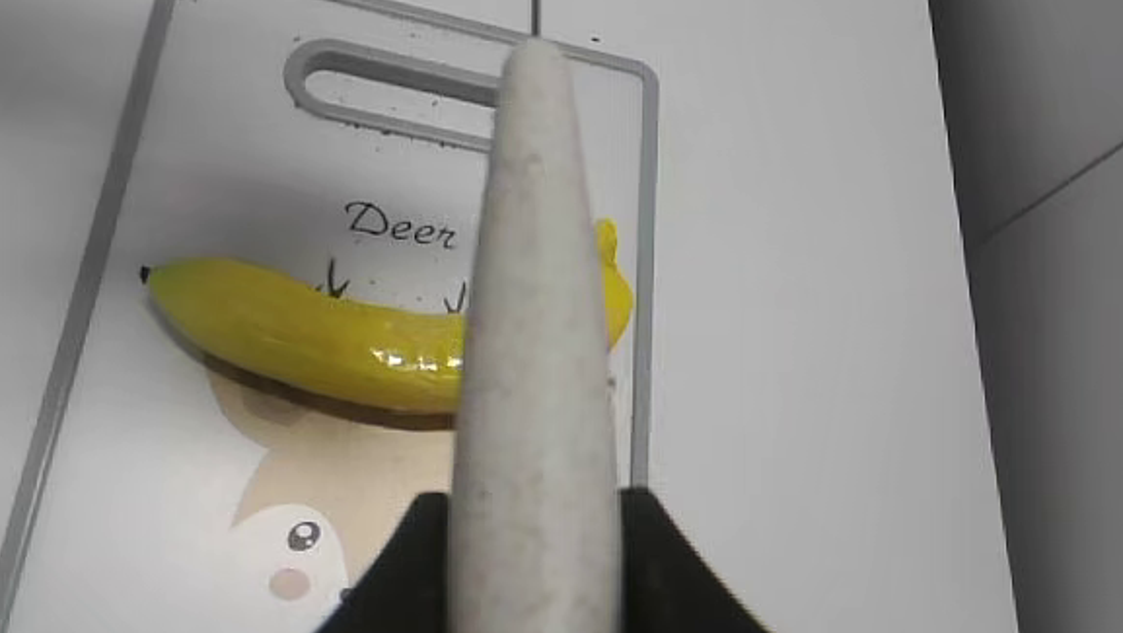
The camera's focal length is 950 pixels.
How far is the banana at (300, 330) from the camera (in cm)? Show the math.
True size ~ 3.5 cm
Edge pixels: (288, 383), (311, 289)
Size in pixels = sqrt((311 - 288)**2 + (383 - 289)**2) = 97 px
Depth = focal length * true size / size in pixels = 950 * 3.5 / 97 = 34.3 cm
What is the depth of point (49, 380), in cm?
34.4
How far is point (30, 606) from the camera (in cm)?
31.6
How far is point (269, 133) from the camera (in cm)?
40.2
